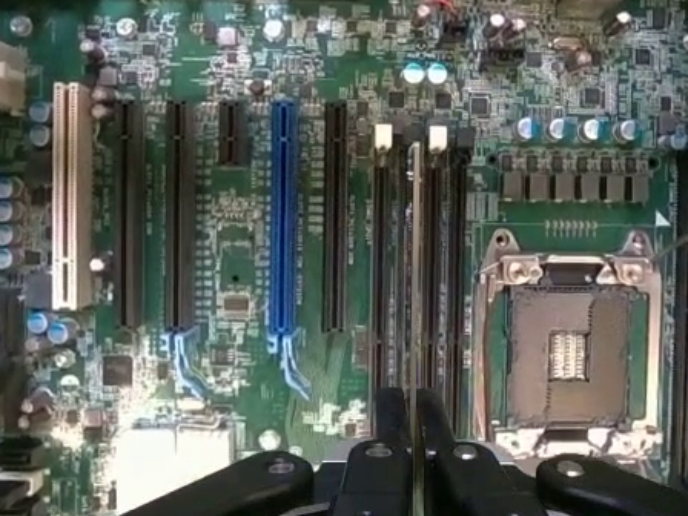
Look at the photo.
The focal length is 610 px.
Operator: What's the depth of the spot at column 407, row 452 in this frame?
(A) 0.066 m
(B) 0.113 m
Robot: (B)
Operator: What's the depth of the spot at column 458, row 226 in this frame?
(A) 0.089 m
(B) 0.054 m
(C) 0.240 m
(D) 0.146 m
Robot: (C)
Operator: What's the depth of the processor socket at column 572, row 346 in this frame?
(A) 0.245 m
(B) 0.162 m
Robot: (A)
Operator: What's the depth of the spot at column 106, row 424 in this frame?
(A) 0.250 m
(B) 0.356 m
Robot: (A)
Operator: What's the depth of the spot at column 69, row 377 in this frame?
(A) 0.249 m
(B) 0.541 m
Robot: (A)
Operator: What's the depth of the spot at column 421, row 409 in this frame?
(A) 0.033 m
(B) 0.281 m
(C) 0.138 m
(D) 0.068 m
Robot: (C)
